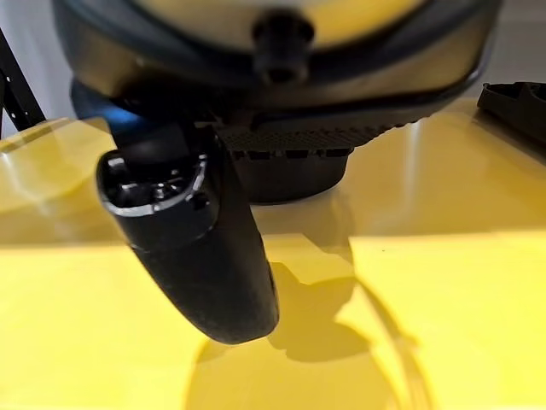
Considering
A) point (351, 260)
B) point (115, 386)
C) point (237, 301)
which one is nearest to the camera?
point (237, 301)

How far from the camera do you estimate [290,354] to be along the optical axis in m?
0.109

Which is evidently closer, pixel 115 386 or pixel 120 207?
pixel 120 207

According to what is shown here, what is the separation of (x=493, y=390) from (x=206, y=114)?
0.137 meters

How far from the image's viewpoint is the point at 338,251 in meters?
0.147

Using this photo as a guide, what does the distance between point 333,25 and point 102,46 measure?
0.038 meters

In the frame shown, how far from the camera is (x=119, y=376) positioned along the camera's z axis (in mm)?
104

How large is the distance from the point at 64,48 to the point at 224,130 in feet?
0.107

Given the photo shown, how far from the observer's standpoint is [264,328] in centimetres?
7.9

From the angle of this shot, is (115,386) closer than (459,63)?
No

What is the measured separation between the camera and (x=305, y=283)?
132 millimetres

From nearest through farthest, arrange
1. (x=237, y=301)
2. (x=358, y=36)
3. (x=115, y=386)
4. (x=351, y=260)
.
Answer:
1. (x=358, y=36)
2. (x=237, y=301)
3. (x=115, y=386)
4. (x=351, y=260)

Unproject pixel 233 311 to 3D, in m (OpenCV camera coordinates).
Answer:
(-0.010, 0.026, 0.068)

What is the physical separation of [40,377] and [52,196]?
0.192 metres

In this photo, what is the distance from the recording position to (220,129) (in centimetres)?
6.4

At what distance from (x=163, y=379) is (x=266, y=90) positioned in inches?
4.37

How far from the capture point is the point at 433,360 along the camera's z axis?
10.7 cm

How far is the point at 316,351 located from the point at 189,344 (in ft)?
0.179

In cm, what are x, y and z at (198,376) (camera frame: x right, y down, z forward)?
(-2.9, 6.4, 10.2)

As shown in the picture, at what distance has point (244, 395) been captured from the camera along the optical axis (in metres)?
0.097

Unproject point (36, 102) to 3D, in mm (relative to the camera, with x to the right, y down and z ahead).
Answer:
(-478, -225, 520)

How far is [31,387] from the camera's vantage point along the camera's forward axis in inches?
4.05

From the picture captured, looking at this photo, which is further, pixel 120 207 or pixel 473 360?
pixel 473 360
